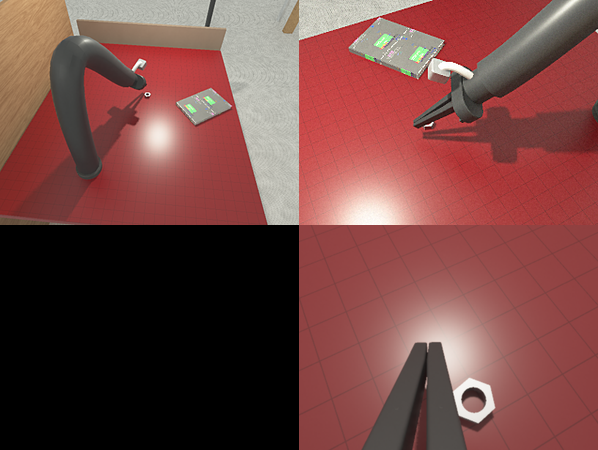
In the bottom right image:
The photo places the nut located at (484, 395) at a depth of 16.3 cm.
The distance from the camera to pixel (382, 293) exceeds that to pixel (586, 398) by 3.4 cm.
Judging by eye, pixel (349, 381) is 17.8 cm from the camera.
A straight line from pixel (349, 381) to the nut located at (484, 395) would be 10.0 cm long.
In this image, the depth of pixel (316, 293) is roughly 20.8 cm.
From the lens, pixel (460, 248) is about 22.6 cm away.
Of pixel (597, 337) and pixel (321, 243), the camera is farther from pixel (321, 243).
